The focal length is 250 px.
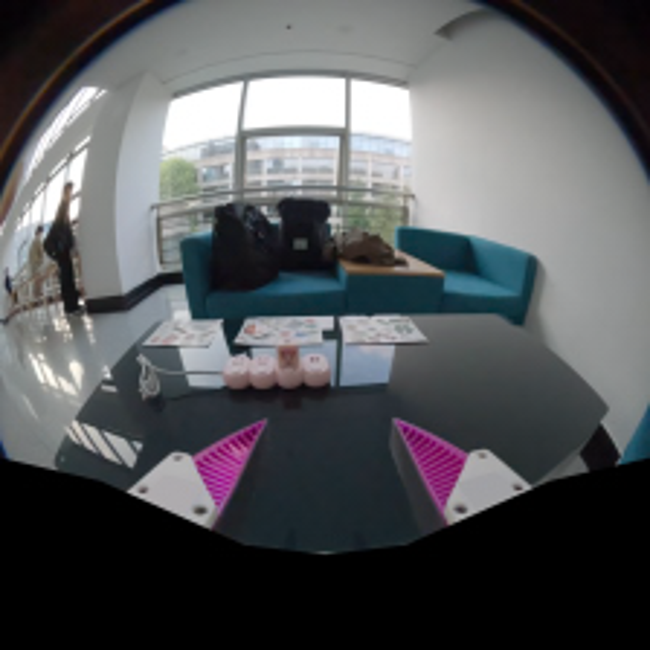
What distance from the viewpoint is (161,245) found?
2.785 meters

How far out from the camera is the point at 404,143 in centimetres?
257.9

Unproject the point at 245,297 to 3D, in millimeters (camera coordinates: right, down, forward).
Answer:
(-332, -111, 1013)

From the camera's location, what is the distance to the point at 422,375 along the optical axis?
48.0cm

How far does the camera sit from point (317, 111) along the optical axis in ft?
7.762

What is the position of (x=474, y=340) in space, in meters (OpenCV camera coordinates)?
(0.408, 0.046, 0.610)

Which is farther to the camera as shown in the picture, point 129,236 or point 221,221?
point 129,236

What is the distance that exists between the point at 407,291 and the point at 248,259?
27.50 inches

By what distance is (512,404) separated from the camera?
14.68 inches

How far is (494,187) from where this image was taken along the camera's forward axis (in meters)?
1.326

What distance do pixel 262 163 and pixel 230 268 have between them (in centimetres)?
245.7

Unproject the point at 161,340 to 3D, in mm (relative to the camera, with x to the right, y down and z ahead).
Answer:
(-443, 45, 579)

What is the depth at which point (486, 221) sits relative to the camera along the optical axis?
1537 mm

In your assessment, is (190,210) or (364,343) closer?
(364,343)

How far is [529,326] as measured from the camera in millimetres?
1163

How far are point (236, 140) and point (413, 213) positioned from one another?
7.998 ft

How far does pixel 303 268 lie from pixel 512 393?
120.2cm

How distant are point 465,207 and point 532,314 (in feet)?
3.698

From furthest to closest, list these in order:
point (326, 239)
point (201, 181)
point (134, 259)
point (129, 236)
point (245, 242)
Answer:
point (201, 181)
point (134, 259)
point (129, 236)
point (326, 239)
point (245, 242)

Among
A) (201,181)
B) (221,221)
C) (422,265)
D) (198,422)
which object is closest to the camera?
(198,422)

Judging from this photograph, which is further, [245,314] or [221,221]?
[245,314]

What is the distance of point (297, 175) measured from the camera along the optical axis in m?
2.763

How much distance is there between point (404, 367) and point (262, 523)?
0.402 meters
